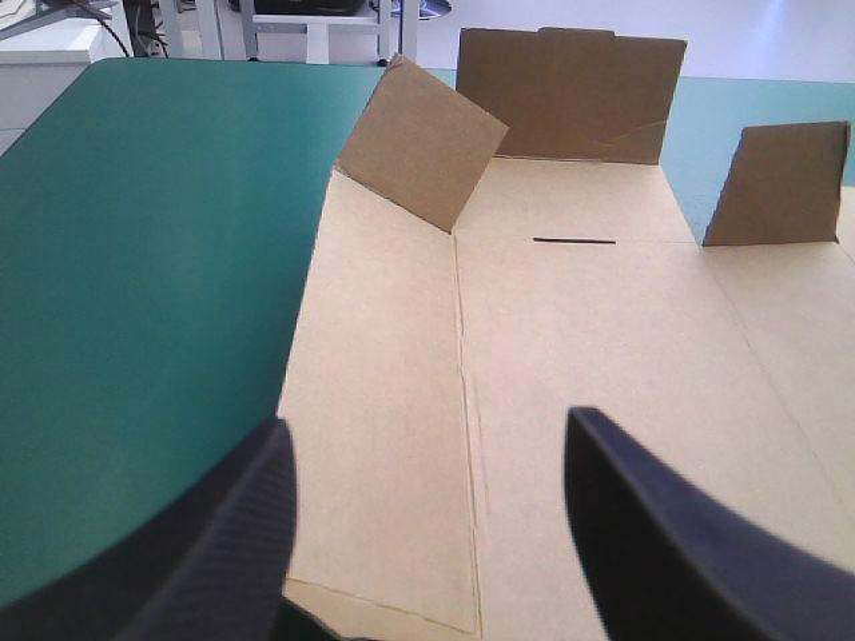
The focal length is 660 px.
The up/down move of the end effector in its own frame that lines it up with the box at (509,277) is 83 millimeters down.
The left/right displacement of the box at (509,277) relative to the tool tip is 62 millimeters right.
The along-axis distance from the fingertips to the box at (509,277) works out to 326 millimeters.
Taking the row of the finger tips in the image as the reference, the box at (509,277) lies above it.
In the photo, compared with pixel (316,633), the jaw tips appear higher.
